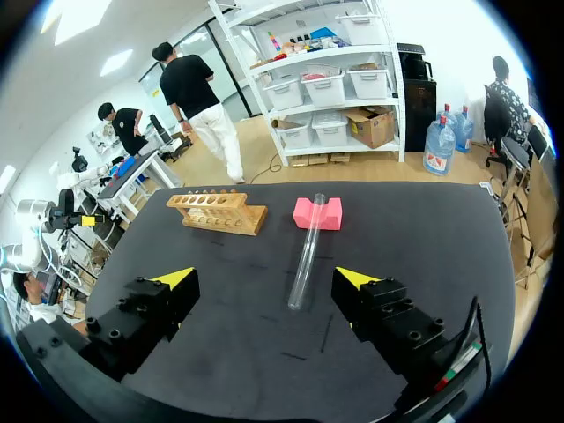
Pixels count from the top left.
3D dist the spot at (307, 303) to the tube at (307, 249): 0.087 meters
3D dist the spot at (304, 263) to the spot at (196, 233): 0.287 meters
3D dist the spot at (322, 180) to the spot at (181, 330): 1.518 meters
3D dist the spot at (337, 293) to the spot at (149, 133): 4.879 meters
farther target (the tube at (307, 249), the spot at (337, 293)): the tube at (307, 249)
